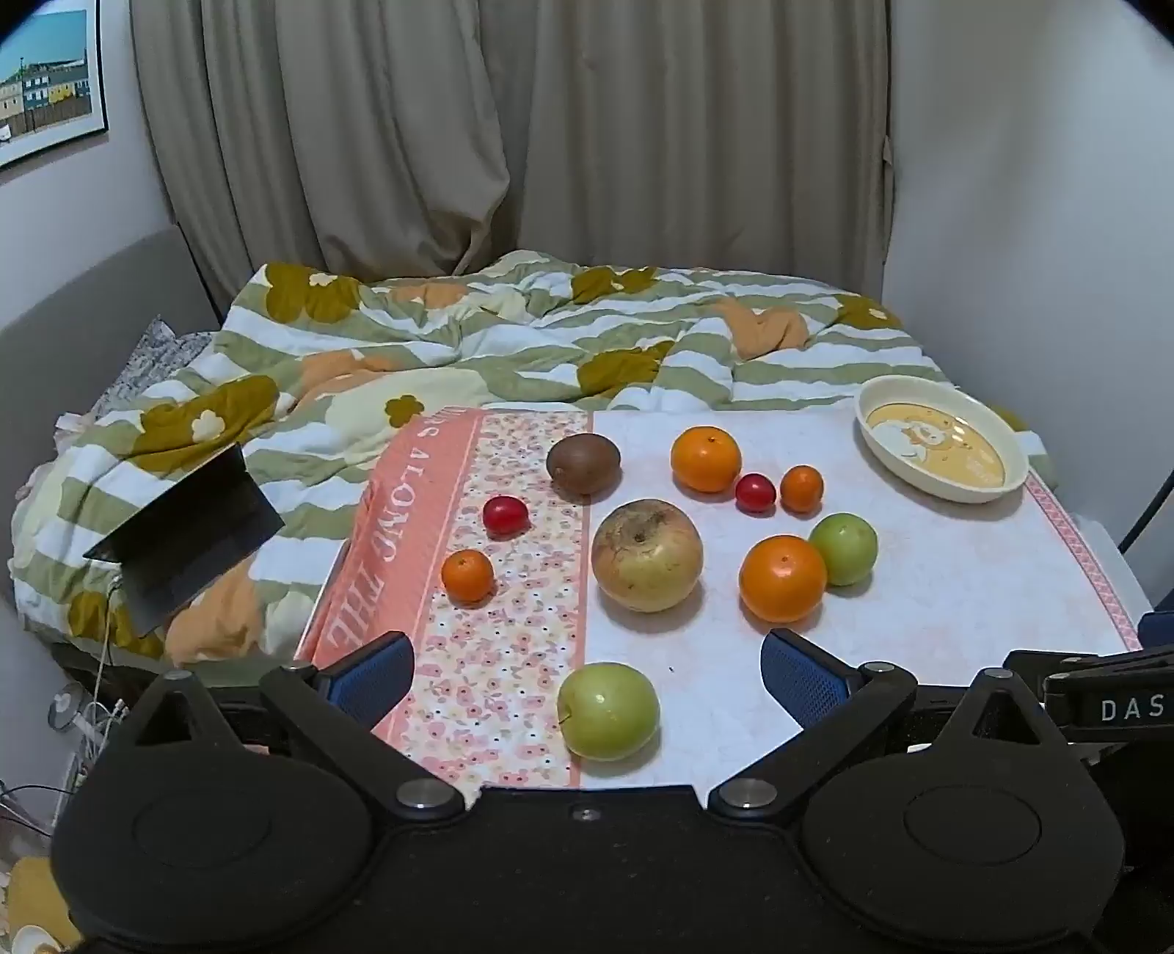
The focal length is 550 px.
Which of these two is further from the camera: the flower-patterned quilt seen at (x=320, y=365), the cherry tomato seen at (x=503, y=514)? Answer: the flower-patterned quilt
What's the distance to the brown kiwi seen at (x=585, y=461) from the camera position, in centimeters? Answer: approximately 43.3cm
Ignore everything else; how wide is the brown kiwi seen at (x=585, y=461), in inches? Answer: approximately 2.4in
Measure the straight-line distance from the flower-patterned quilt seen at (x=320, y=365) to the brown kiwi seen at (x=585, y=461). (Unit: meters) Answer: approximately 0.783m
